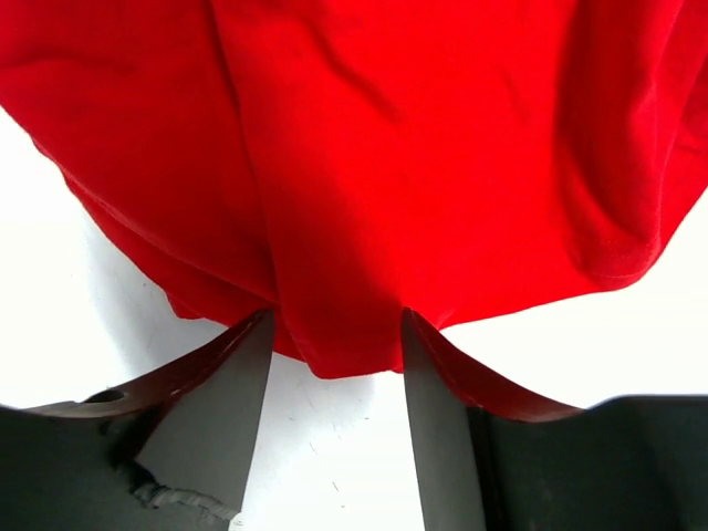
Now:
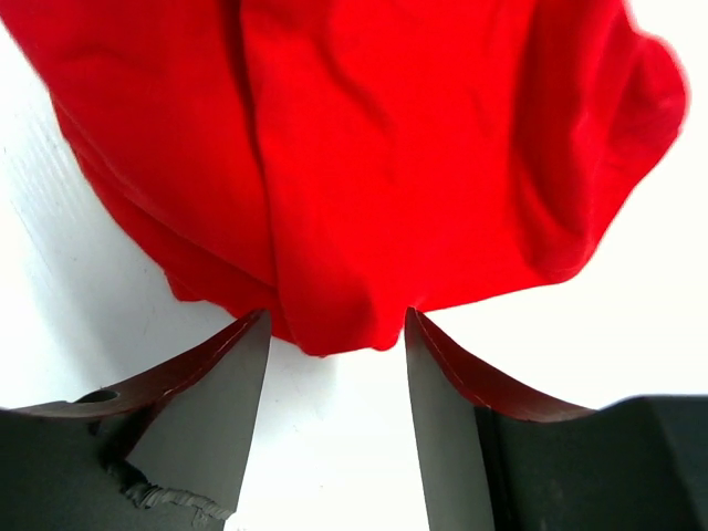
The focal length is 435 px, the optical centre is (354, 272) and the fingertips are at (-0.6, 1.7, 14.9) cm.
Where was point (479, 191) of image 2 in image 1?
[516, 191]
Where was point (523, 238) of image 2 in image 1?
[573, 240]
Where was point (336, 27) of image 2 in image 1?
[331, 5]
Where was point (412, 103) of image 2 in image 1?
[428, 91]
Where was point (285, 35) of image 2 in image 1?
[270, 20]
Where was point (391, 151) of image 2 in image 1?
[404, 148]
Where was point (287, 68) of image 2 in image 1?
[273, 58]
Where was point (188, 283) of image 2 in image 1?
[186, 301]
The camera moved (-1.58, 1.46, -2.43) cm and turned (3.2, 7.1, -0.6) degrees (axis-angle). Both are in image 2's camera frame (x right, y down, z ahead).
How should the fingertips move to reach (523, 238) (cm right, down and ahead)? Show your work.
In image 1: (573, 240)
Lens distortion: small
With the camera's turn undone = (573, 240) rotated by (-3.2, -7.1, 0.6) degrees = (509, 267)
Shift in y = 267 - 238 = 29 px
Pixels from centre = 267 - 272 = -5 px
Depth = (focal length * move down - pixels from centre * move ahead) / shift = (435 * 1.46 - (-5) * (-2.43)) / 29 = (635.1 - 12.15) / 29 = 622.95 / 29 = 21.5 cm
Right of the camera = (x - centre x) * depth / focal length = (523 - 354) * 21.5 / 435 = 8.4 cm
Down from the camera = (y - centre y) * depth / focal length = (238 - 272) * 21.5 / 435 = -1.7 cm
Offset = (right, down, depth) - fingertips = (8.4, -1.7, 21.5) - (-0.6, 1.7, 14.9) = (9.0, -3.4, 6.6) cm
Between the fingers? no
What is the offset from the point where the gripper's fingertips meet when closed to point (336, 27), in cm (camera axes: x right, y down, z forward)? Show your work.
In image 1: (331, 5)
Lens distortion: small
With the camera's turn undone = (331, 5) rotated by (-3.2, -7.1, 0.6) degrees = (281, 34)
Shift in x = 281 - 336 = -55 px
Pixels from centre = 281 - 354 = -73 px
Depth = (focal length * move right - pixels from centre * move ahead) / shift = (435 * (-1.58) - (-73) * (-2.43)) / (-55) = (-687.3 - 177.39) / (-55) = -864.69 / (-55) = 15.7 cm
Right of the camera = (x - centre x) * depth / focal length = (336 - 354) * 15.7 / 435 = -0.6 cm
Down from the camera = (y - centre y) * depth / focal length = (27 - 272) * 15.7 / 435 = -8.8 cm
Offset = (right, down, depth) - fingertips = (-0.6, -8.8, 15.7) - (-0.6, 1.7, 14.9) = (0.0, -10.5, 0.8) cm
Between the fingers? no
